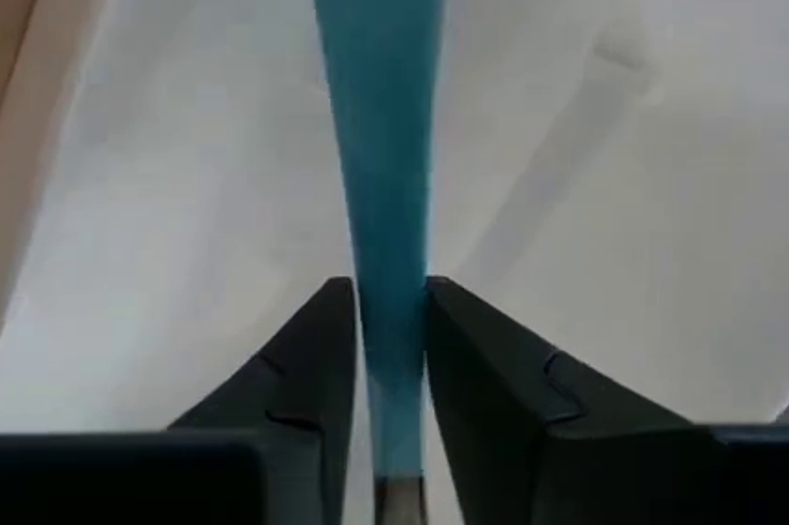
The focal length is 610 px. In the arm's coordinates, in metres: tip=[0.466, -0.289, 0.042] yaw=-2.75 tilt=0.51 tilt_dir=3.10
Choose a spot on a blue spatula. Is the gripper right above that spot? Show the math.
Blue spatula: at (379, 82)
Spot straight below the gripper: (305, 198)
Error right in the image ≈ -0.009 m (as if seen from straight overhead; perspective puts the point's pixel right of the landing spot)
Error up in the image ≈ 0.046 m
Image right, in the arm's axes = (cos(yaw), sin(yaw)) = (cos(-2.75), sin(-2.75)) = (-0.924, -0.382)
Image up, in the arm's axes = (-sin(yaw), cos(yaw)) = (0.382, -0.924)
Move = error right × image right + error up × image up = -0.009 × (-0.924, -0.382) + 0.046 × (0.382, -0.924) = (0.026, -0.039) m
New position = tip + move = (0.466, -0.289) + (0.026, -0.039) = (0.492, -0.328) m
Length of the move = √(0.026² + (-0.039)²) = 0.047 m
Lined up (within 0.02 m)? 0.047 ≥ 0.02, so no
